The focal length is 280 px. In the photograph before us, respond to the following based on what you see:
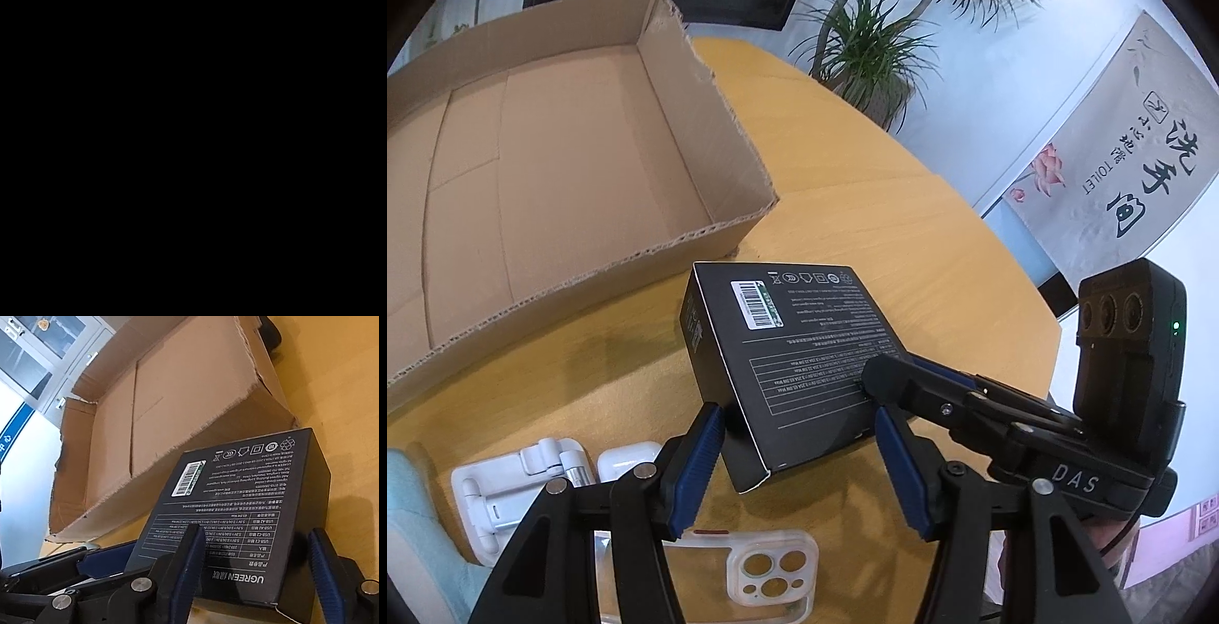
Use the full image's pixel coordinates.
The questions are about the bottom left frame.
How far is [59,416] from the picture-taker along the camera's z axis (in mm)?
1655

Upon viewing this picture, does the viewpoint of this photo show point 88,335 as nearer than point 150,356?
No

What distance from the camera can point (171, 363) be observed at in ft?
1.468

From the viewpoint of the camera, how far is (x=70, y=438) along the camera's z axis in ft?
1.884

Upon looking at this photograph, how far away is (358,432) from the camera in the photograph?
0.186 m

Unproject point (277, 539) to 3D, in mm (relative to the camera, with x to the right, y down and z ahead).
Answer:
(33, 28, 102)

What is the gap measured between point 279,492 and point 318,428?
0.135 m

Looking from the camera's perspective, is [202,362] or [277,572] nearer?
[277,572]

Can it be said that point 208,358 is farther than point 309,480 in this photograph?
Yes

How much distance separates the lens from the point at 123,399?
0.539m

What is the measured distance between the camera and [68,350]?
1.309m

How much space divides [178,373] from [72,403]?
1.088 feet

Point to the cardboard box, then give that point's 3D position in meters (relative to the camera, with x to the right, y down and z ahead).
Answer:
(170, 409), at (-0.029, -0.086, 0.397)

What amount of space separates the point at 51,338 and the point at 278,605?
163.2 centimetres

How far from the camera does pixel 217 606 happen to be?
111 millimetres

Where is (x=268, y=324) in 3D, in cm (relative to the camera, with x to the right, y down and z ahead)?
(9.8, -19.6, 32.5)

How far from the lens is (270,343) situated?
331mm

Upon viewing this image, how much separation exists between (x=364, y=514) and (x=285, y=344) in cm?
28.5
